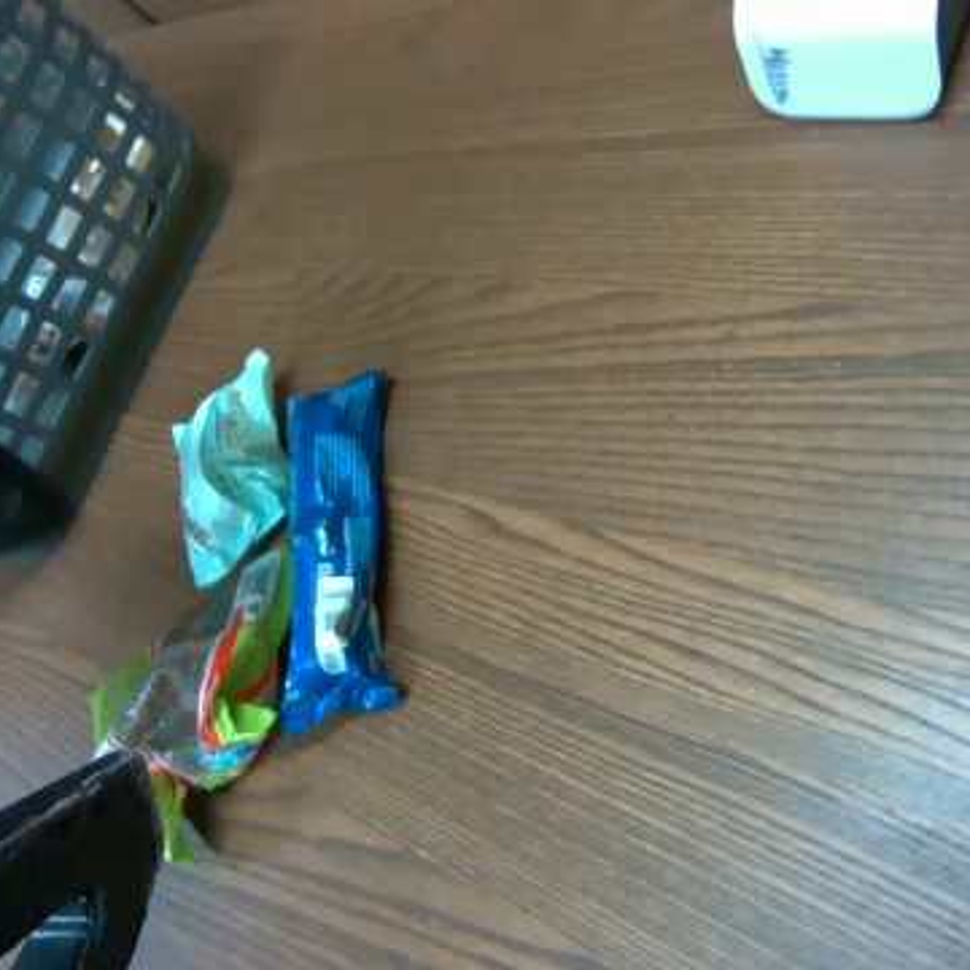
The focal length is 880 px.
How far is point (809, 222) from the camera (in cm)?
39.6
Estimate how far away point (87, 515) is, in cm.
61.5
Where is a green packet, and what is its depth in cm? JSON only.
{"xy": [184, 709], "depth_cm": 41.8}
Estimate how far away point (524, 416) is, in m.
0.442
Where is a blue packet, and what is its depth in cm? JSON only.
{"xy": [332, 683], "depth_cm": 40.7}
